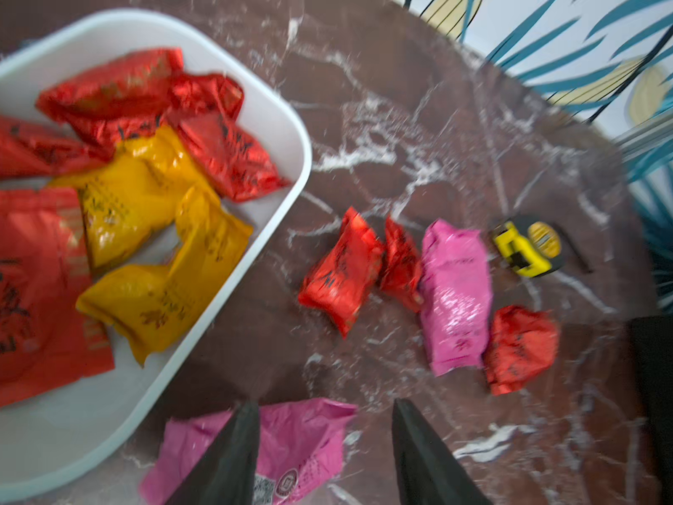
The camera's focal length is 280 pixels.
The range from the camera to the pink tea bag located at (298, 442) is 16.7 cm.
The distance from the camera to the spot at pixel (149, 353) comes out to 17.2 cm.
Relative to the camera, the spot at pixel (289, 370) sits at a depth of 21.9 cm.
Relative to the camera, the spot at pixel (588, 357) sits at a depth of 36.3 cm.
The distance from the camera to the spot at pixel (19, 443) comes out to 13.2 cm.
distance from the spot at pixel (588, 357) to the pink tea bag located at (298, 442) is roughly 38.7 cm
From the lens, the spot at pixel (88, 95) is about 16.7 cm away.
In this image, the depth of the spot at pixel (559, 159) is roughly 47.5 cm.
